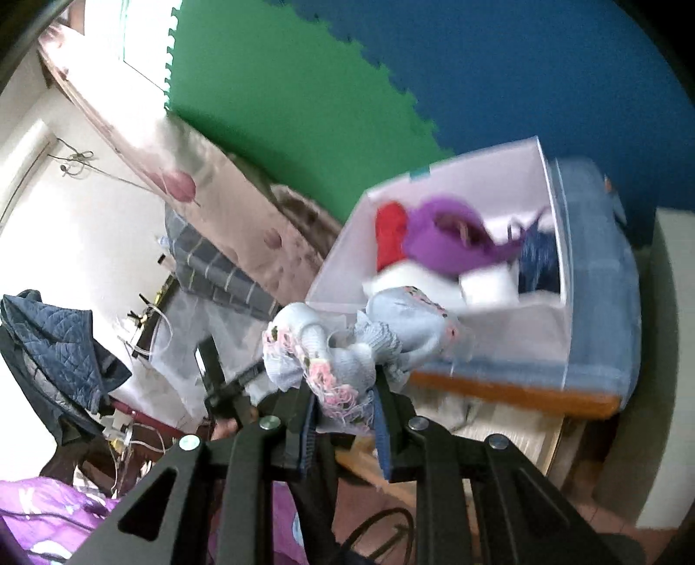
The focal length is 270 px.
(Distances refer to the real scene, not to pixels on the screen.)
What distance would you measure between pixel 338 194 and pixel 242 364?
94.4 centimetres

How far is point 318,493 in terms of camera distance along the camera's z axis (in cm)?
37.2

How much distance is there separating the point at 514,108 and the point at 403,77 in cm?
21.1

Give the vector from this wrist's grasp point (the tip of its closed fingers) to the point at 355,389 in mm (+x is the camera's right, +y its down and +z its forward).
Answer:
(4, 0, -26)

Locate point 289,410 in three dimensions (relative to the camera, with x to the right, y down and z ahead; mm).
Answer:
(-19, 41, 91)

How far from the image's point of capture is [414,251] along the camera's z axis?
0.288 meters

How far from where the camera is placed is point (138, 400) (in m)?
1.285

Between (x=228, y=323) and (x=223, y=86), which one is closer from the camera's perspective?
(x=223, y=86)

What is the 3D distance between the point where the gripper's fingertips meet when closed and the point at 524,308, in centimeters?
12.5

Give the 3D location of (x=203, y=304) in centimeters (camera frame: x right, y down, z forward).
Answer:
(-67.3, 2.3, 116.4)

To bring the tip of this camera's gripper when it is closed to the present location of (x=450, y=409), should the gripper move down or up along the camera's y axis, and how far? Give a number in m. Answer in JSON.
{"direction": "down", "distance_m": 0.168}

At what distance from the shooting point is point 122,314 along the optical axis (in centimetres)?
117.9

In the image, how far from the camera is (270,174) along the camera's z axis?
33.99 inches

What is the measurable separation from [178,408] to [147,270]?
0.926 m

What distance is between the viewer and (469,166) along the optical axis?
29.5 centimetres

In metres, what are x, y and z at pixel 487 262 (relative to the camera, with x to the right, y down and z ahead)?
(0.153, -0.039, 0.254)

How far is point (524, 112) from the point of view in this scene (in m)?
0.292

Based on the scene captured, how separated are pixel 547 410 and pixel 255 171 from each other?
98.6 cm

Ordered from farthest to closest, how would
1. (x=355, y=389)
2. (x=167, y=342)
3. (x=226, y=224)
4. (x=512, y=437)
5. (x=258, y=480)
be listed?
(x=167, y=342)
(x=226, y=224)
(x=512, y=437)
(x=355, y=389)
(x=258, y=480)

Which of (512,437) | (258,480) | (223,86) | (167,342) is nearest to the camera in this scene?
(258,480)

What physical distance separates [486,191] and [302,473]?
38.2 centimetres

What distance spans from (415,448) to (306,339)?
63 mm

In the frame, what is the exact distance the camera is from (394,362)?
0.416ft

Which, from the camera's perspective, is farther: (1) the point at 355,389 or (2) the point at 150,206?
(2) the point at 150,206

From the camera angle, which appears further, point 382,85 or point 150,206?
point 150,206

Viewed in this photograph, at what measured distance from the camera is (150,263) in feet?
4.221

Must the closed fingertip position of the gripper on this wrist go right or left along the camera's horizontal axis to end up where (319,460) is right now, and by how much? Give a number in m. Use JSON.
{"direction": "left", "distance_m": 0.044}
